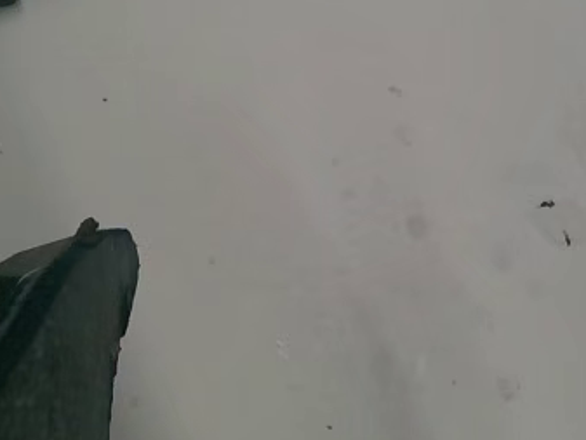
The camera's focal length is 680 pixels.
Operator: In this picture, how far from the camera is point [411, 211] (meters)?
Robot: 0.194 meters
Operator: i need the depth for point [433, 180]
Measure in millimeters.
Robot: 198 millimeters
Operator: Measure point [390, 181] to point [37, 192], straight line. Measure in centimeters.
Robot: 9.6 centimeters
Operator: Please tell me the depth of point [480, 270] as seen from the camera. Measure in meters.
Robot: 0.190 meters
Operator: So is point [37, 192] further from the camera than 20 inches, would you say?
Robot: no
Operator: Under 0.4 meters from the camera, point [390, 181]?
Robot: yes
